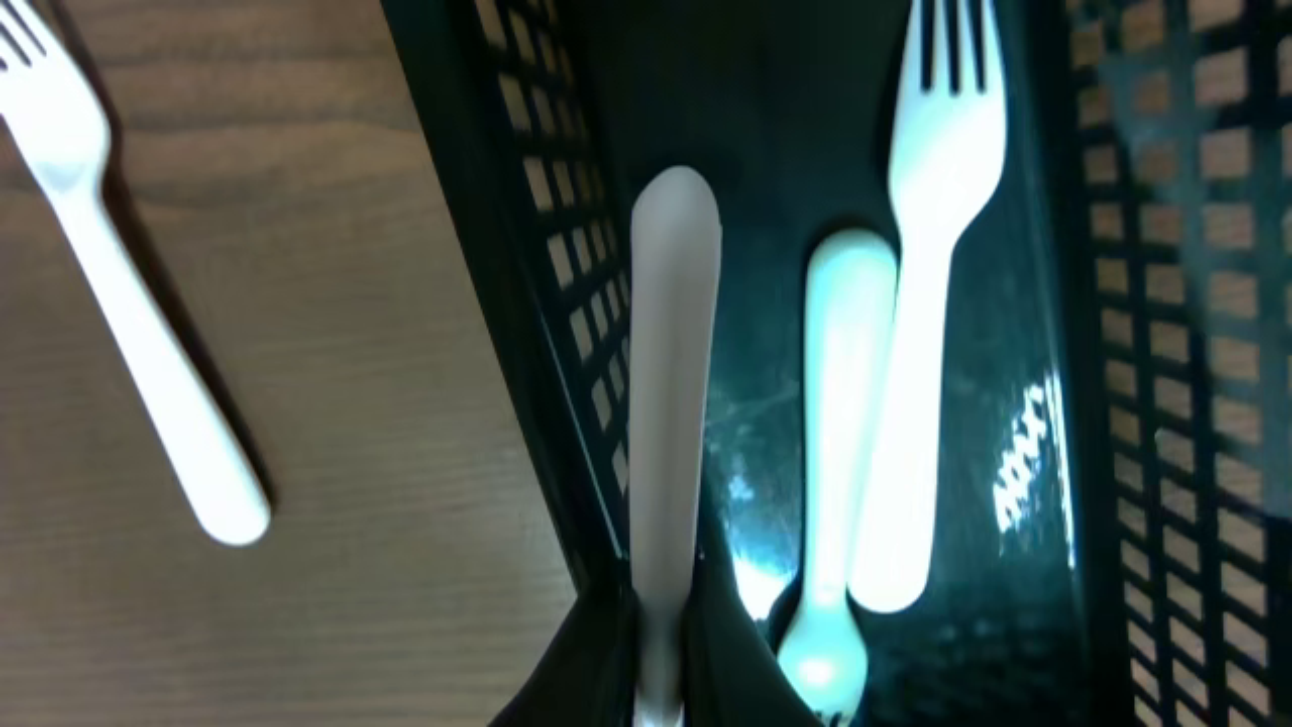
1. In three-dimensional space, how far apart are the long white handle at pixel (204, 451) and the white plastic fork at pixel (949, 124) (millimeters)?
Roughly 214 millimeters
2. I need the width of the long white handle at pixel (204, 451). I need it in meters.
Roughly 0.015 meters
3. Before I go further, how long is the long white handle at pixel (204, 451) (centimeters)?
Roughly 10.8 centimeters
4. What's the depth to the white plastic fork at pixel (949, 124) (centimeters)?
Roughly 15.0 centimeters
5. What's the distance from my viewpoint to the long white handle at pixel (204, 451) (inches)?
Roughly 7.2 inches
